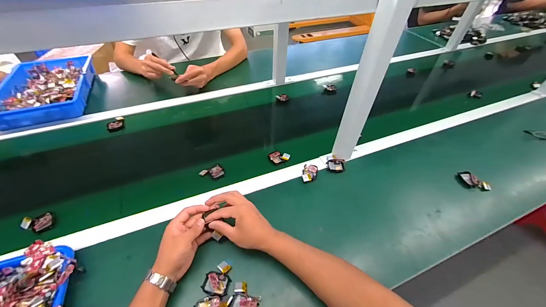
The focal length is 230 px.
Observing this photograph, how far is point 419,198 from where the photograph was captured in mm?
565

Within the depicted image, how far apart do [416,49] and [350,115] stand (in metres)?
1.111

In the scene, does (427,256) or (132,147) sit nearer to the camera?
(427,256)

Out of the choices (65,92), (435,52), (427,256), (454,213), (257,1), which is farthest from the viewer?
(435,52)

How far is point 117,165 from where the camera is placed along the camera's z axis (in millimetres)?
1183

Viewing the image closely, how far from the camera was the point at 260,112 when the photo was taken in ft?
4.371

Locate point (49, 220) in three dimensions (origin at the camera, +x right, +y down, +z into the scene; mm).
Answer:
(-473, 143, 487)

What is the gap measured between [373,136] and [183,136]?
64.46 inches

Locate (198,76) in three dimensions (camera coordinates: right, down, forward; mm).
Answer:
(-260, -267, 797)

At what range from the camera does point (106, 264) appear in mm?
452

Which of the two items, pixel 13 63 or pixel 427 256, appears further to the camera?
pixel 13 63

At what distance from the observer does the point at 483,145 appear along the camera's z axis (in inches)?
28.94

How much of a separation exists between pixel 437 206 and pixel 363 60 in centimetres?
39.1

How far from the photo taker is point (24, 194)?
3.091 ft

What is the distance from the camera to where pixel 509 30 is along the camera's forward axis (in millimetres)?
1214

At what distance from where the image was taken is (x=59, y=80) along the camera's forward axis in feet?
2.660

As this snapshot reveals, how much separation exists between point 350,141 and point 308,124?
404 mm

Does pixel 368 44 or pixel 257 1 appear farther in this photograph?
pixel 368 44

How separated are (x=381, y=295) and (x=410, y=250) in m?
0.167

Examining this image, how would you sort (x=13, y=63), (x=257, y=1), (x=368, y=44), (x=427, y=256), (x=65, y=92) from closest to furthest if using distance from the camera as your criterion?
(x=257, y=1), (x=368, y=44), (x=427, y=256), (x=65, y=92), (x=13, y=63)

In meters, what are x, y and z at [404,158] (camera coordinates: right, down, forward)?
(0.368, 0.014, 0.641)

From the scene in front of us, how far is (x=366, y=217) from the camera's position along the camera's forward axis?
1.716ft

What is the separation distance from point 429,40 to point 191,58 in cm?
120.8
